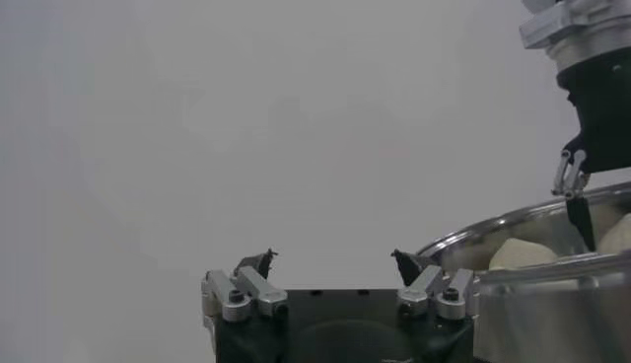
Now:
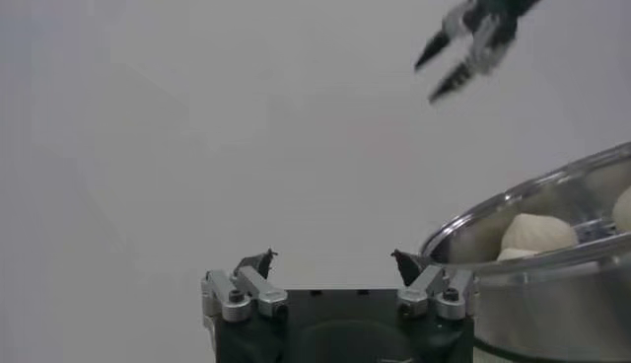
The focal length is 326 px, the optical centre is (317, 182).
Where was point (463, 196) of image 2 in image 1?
[458, 218]
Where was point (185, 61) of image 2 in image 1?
[208, 51]
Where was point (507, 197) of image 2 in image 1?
[501, 221]
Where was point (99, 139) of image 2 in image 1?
[113, 114]
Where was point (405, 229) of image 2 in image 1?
[398, 241]
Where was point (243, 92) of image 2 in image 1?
[259, 88]
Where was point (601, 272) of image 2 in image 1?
[580, 291]
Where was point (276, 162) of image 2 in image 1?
[282, 159]
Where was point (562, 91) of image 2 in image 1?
[564, 130]
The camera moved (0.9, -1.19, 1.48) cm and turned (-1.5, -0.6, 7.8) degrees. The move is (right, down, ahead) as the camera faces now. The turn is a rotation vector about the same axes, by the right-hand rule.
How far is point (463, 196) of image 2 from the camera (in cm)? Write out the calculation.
In image 1: (458, 218)
Lens distortion: small
Without the rotation = (458, 218) rotated by (1.5, 0.6, -7.8) degrees = (465, 190)
Parallax in y = 190 - 196 = -6 px, too small to triangulate
Depth by eye ~ 59.4 cm
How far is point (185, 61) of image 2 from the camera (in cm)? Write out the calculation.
In image 1: (208, 51)
Lens distortion: small
Without the rotation = (208, 51) rotated by (1.5, 0.6, -7.8) degrees = (193, 57)
Parallax in x = 193 - 185 = 8 px, too small to triangulate
Depth by eye ~ 59.8 cm
